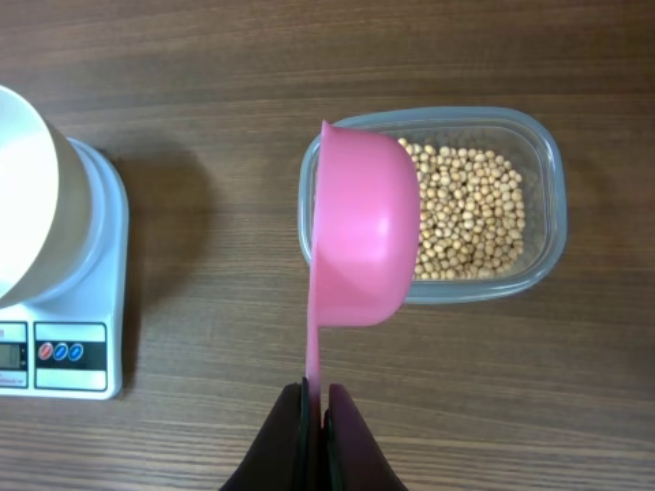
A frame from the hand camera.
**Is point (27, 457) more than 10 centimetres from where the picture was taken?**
Yep.

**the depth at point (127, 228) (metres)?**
0.368 metres.

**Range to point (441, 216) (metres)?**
About 0.303 metres.

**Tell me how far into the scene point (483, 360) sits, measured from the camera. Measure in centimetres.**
Approximately 32.3 centimetres.

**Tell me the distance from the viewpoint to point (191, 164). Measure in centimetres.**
The depth is 37.9 centimetres.

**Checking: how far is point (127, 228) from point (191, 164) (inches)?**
My estimate is 3.0 inches.

